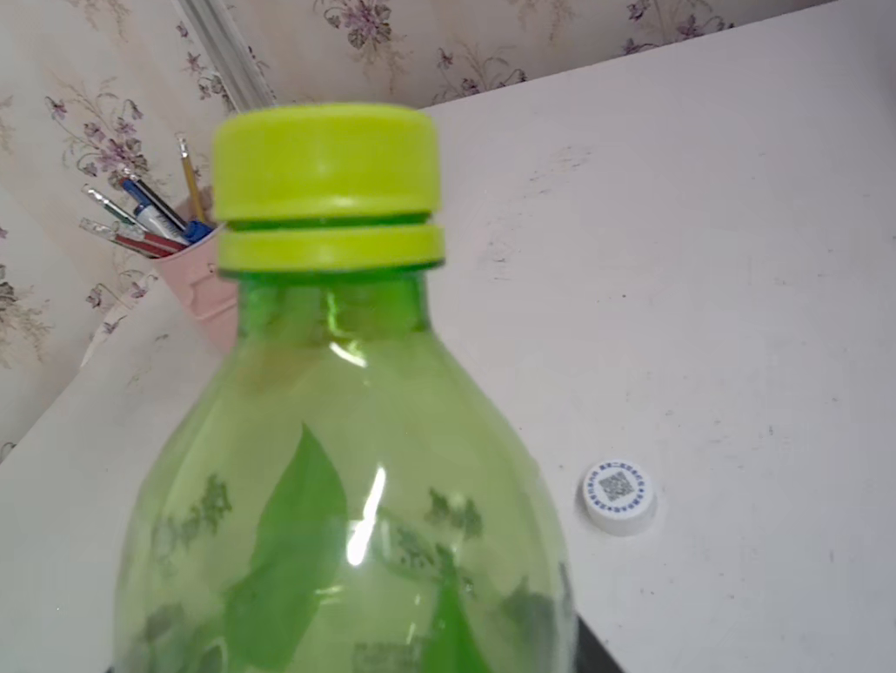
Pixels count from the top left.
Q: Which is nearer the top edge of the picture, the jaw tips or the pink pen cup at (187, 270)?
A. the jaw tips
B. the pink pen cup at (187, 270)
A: B
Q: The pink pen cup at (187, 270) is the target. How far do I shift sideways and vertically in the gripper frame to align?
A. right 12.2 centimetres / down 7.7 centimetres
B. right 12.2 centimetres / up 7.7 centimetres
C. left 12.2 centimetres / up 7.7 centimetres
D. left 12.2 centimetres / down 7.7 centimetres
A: D
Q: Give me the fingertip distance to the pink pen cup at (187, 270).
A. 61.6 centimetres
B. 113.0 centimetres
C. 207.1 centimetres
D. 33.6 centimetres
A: D
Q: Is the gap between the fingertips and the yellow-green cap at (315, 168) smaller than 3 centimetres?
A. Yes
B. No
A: B
